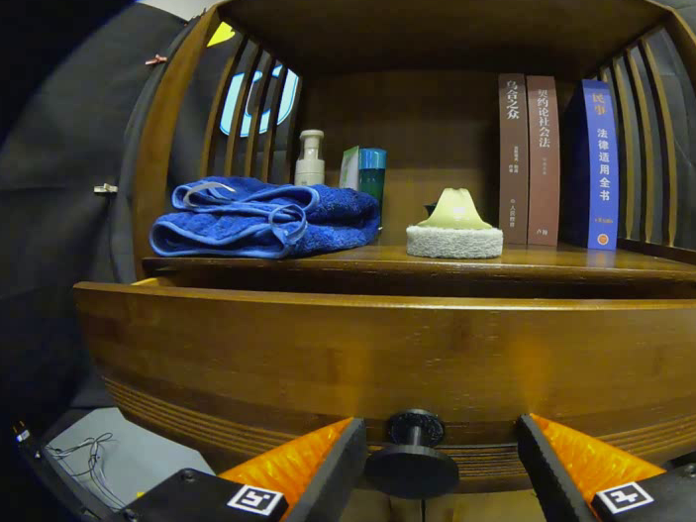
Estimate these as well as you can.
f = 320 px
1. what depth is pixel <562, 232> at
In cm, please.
38.5 cm
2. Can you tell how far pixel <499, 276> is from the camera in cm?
18.2 cm
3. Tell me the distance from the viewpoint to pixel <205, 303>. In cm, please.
15.2 cm
